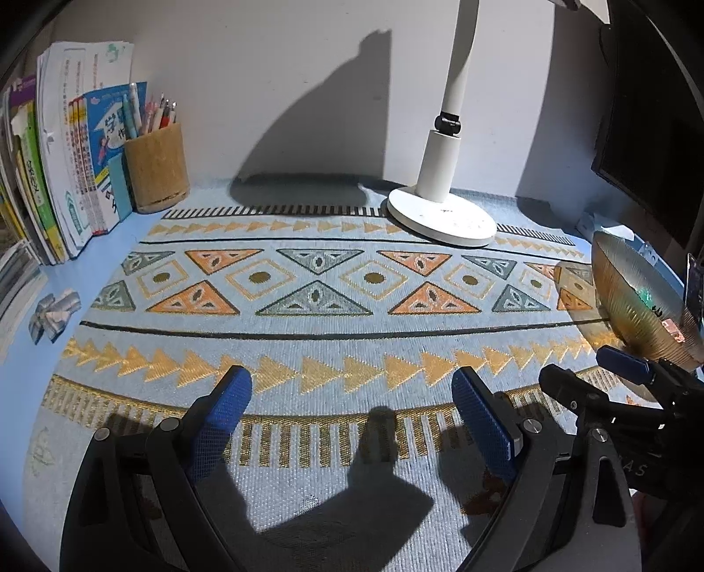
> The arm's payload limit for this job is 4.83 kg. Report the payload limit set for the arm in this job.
The payload limit is 4.83 kg.
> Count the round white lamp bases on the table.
One
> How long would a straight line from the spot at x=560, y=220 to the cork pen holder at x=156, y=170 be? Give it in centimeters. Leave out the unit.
77.8
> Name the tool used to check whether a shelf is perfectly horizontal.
A spirit level
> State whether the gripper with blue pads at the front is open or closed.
The gripper is open.
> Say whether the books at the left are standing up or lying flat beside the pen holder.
Standing upright
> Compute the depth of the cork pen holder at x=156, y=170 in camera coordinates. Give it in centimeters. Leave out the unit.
28.1
